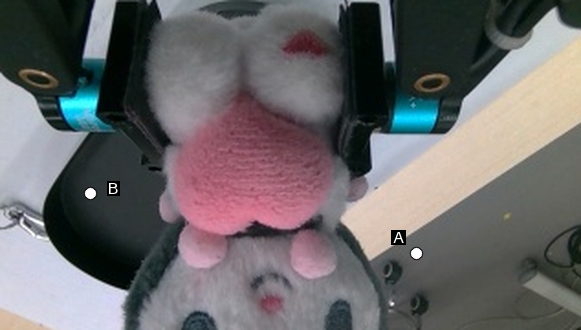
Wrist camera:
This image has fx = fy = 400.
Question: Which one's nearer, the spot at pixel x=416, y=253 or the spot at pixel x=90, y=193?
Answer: spot at pixel x=90, y=193

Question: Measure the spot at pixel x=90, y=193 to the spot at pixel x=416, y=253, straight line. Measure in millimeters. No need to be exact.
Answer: 1163

